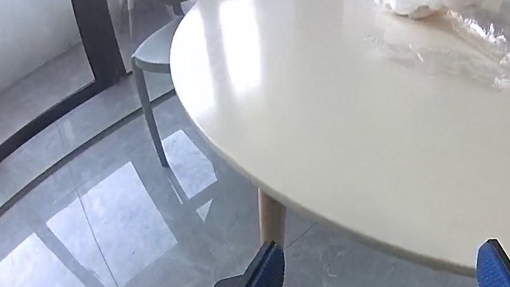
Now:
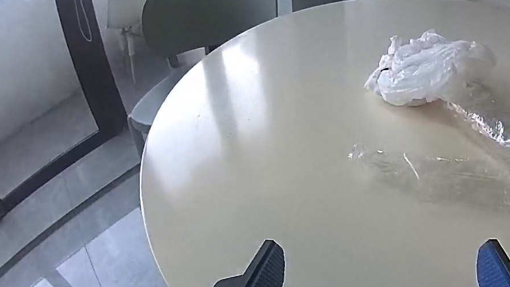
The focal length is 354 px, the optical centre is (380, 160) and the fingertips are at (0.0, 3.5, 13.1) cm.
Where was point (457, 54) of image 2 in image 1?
out of view
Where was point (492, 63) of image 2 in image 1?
out of view
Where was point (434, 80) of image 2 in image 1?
out of view
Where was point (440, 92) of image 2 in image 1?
out of view
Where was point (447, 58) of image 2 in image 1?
out of view
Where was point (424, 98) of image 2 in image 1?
[428, 5]
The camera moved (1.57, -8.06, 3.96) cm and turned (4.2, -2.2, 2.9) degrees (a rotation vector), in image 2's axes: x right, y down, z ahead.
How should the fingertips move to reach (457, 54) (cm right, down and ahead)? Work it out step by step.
Same point in image 1: out of view, so can't triangulate
Depth by eye: about 27.2 cm
Right of the camera: about 6.2 cm
Down from the camera: about -8.5 cm
Offset = (right, down, depth) - fingertips = (6.2, -8.5, 27.2) - (0.0, 3.5, 13.1) = (6.2, -12.0, 14.1) cm
Between the fingers? no
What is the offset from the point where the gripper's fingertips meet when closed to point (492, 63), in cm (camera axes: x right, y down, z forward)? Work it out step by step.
Same point in image 1: out of view, so can't triangulate
Depth by eye: about 27.6 cm
Right of the camera: about 9.3 cm
Down from the camera: about -8.0 cm
Offset = (right, down, depth) - fingertips = (9.3, -8.0, 27.6) - (0.0, 3.5, 13.1) = (9.3, -11.5, 14.5) cm
Between the fingers? no
